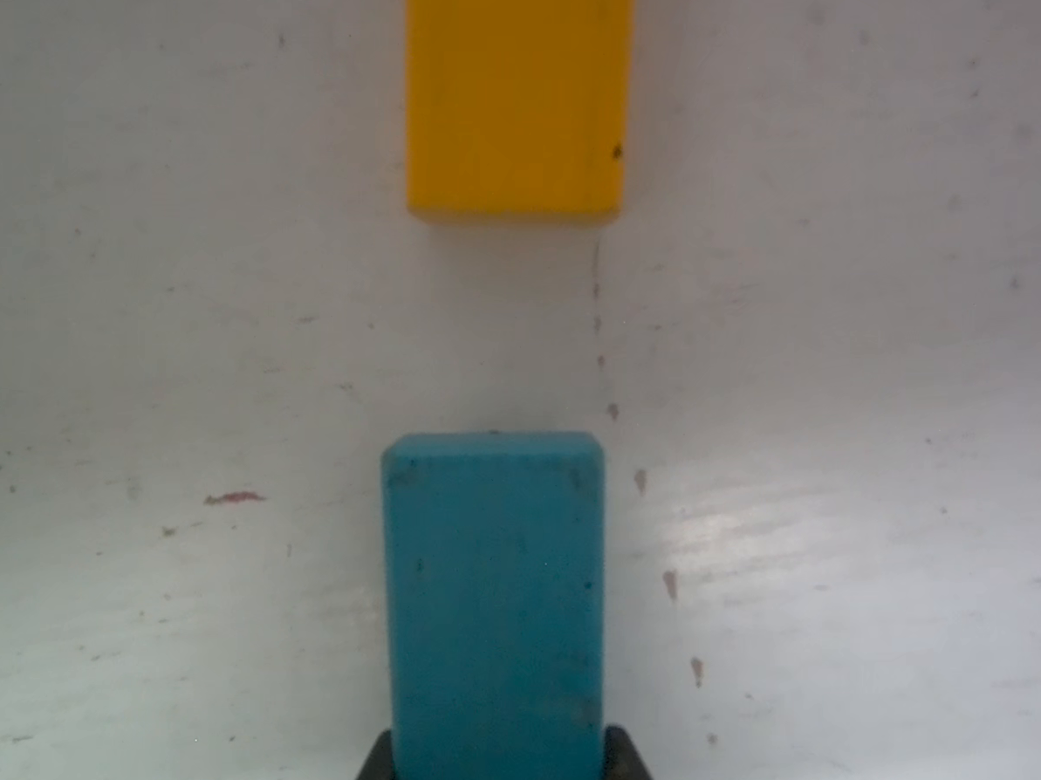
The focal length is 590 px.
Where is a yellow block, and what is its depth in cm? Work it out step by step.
Position in the image: (517, 58)
Opposite edges: (407, 63), (628, 64)
Apparent size = sqrt((628 - 407)^2 + (64 - 63)^2) = 221 px
True size: about 2.8 cm
Distance = focal length * true size / apparent size = 590 * 2.8 / 221 = 7.5 cm
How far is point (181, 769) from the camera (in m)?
0.112
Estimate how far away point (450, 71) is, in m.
0.075
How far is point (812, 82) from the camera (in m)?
0.084
